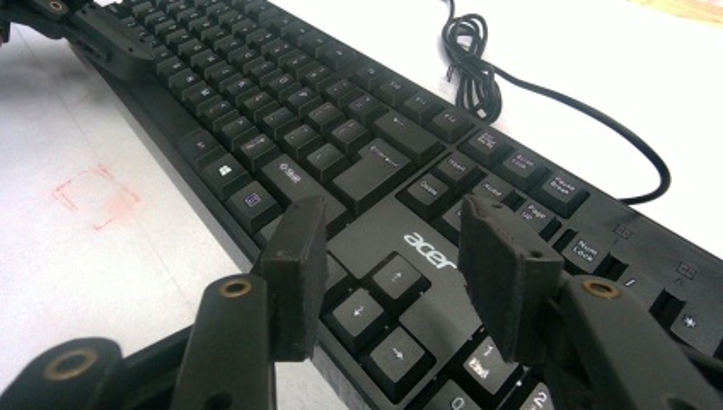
(1) distance the spot at (599,301) and the keyboard seen at (341,146)
No need to be exact.
Solution: 5 inches
(2) distance the spot at (185,46) and the spot at (578,210)
No need to be exact.
Solution: 10 inches
(3) distance the spot at (19,269) and the spot at (239,127)
No need to be exact.
Solution: 5 inches
(4) Tell me how far into the scene the keyboard seen at (341,146) sits, measured from the camera. No need to be exact.
Solution: 7 inches
(5) How far off is the spot at (566,93) from whoever took this picture? No need to be exact.
Solution: 9 inches
(6) From this vantage point, how far off is the spot at (578,210)? No need to be exact.
Solution: 6 inches
(7) Pick the nearer of the spot at (185,46) and the spot at (599,301).
Solution: the spot at (599,301)
